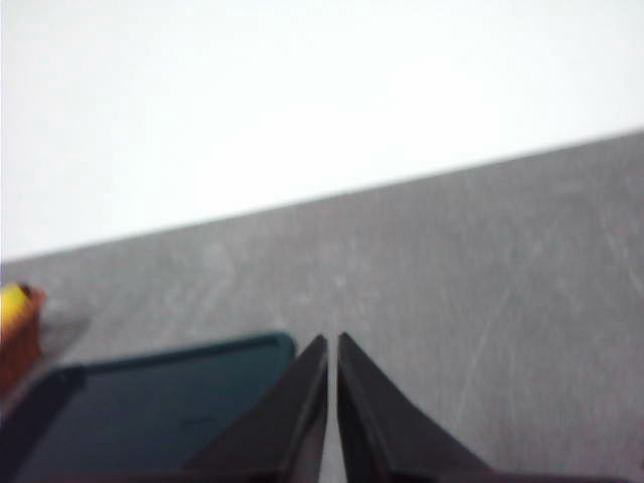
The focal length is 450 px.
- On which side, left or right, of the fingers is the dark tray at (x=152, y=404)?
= left
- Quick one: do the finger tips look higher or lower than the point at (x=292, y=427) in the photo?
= higher
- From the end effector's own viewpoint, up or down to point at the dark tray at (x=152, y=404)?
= down
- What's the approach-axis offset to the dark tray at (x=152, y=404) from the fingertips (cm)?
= 21.1
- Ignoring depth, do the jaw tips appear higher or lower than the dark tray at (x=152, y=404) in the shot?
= higher
